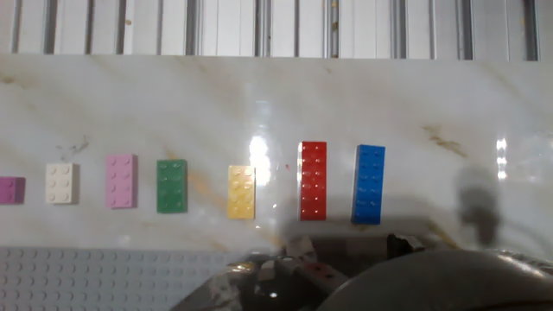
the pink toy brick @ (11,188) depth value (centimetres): 23
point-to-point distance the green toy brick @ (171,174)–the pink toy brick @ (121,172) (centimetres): 3
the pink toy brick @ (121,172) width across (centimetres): 2
